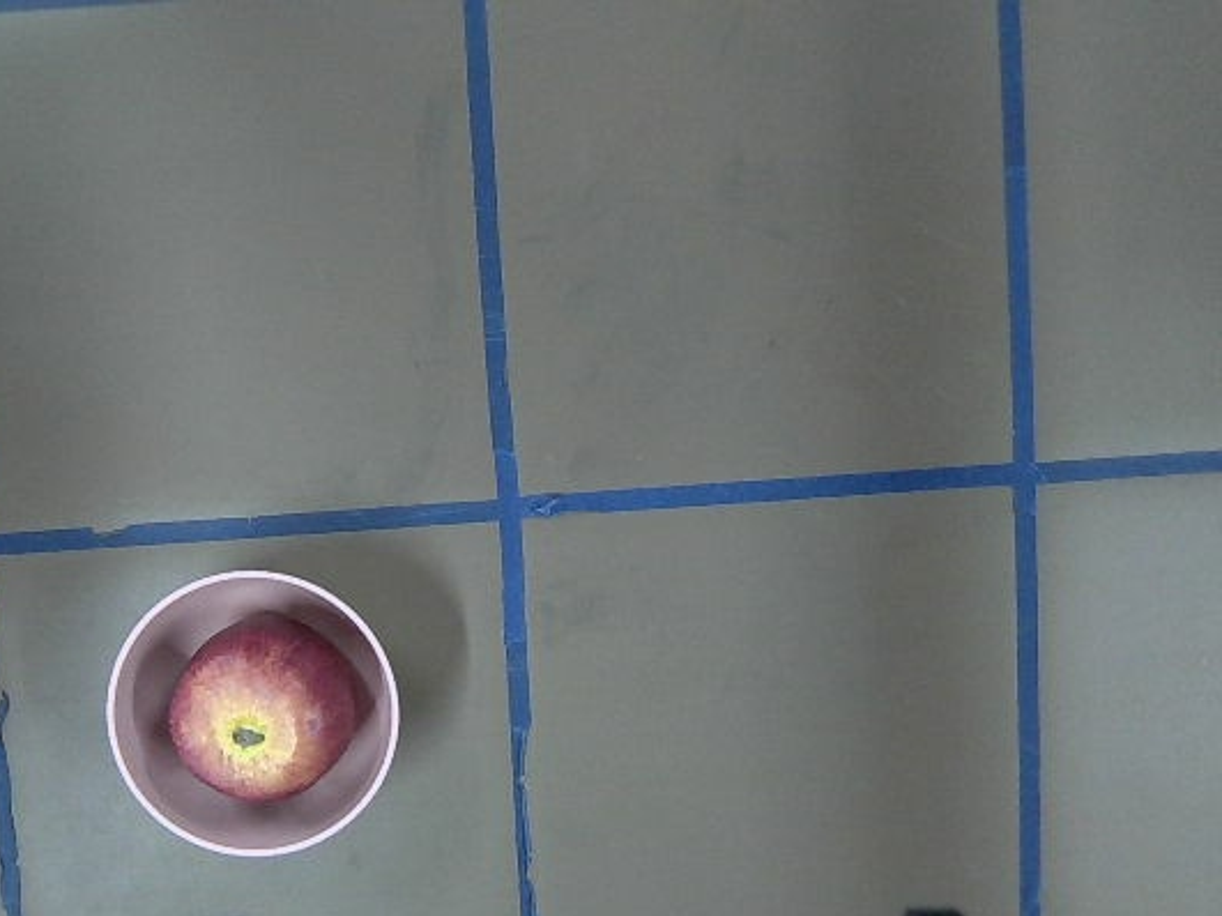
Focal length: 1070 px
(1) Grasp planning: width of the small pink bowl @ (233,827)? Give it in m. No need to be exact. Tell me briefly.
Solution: Close to 0.12 metres.
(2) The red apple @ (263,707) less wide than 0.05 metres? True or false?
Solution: false
